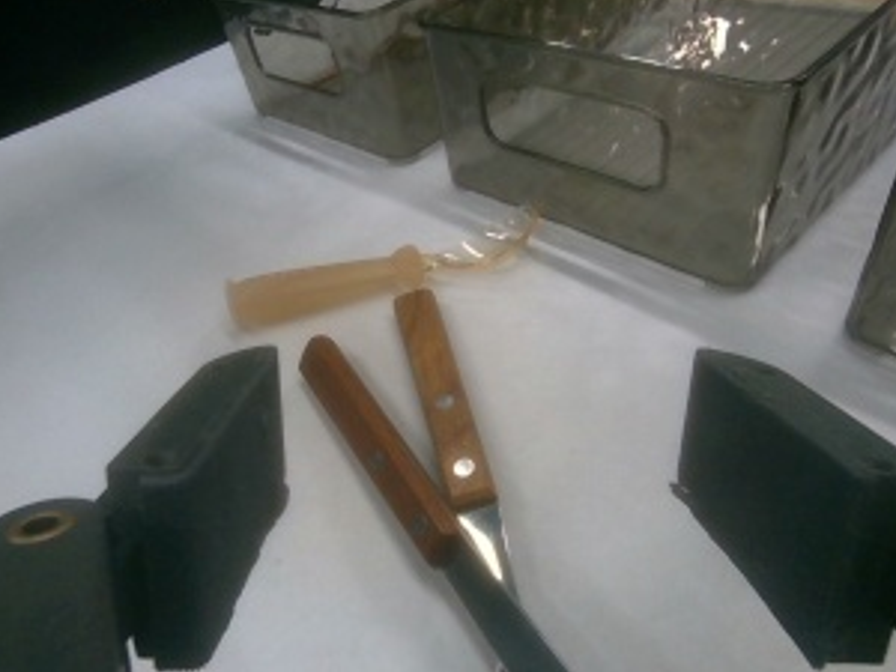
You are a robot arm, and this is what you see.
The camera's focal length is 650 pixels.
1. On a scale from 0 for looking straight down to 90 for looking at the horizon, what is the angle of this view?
47 deg
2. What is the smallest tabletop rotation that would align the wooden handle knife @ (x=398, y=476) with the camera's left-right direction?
59 deg
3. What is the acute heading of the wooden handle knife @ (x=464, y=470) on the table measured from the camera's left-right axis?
77 deg
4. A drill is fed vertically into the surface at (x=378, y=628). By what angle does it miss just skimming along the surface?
90 deg
